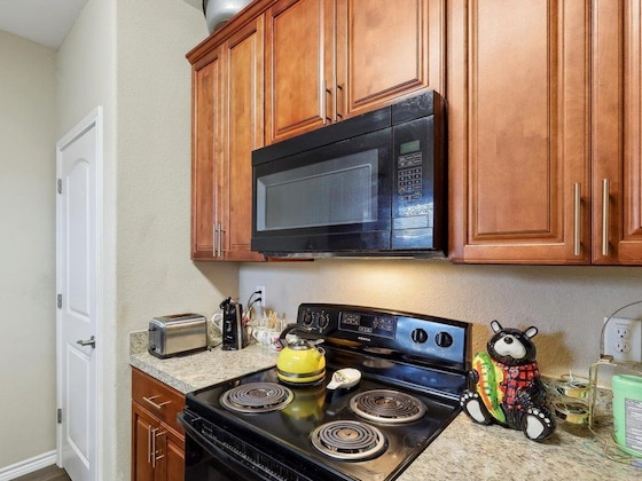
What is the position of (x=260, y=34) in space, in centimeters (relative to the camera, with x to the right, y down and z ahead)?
(-25, -86, 148)

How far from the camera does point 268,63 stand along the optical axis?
145 cm

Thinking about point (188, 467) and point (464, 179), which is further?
point (188, 467)

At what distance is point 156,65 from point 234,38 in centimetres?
46

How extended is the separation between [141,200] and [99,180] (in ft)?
0.80

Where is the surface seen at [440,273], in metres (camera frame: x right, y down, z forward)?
(0.44, 0.12, 1.32)

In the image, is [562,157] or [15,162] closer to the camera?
[562,157]

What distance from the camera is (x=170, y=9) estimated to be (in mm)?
1813

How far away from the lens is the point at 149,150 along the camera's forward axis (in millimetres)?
1720

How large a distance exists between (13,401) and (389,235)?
257cm

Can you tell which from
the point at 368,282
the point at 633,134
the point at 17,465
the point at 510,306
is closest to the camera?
the point at 633,134

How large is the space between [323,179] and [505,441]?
0.89m

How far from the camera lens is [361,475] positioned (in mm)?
765

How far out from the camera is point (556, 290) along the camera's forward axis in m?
1.09

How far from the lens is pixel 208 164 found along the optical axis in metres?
1.78

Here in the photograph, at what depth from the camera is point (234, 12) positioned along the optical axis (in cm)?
166

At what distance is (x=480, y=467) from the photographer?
0.80 m

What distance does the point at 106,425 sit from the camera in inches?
65.1

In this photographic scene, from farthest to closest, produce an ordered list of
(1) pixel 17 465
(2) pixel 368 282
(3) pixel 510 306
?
(1) pixel 17 465
(2) pixel 368 282
(3) pixel 510 306

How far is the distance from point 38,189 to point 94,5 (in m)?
1.19

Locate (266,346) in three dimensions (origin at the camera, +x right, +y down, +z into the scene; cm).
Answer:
(-27, 53, 175)

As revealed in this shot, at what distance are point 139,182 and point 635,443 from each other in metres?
1.96

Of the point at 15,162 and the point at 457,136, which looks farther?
the point at 15,162
